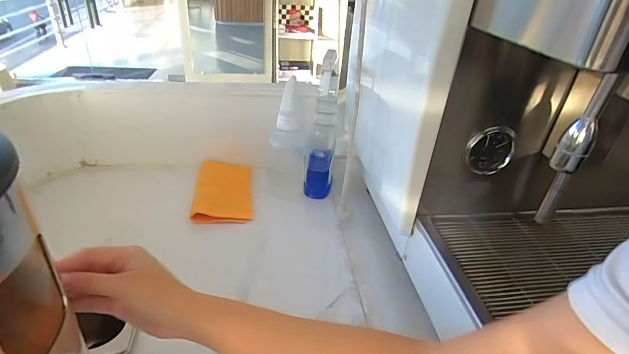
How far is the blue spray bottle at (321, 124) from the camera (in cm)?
63.4
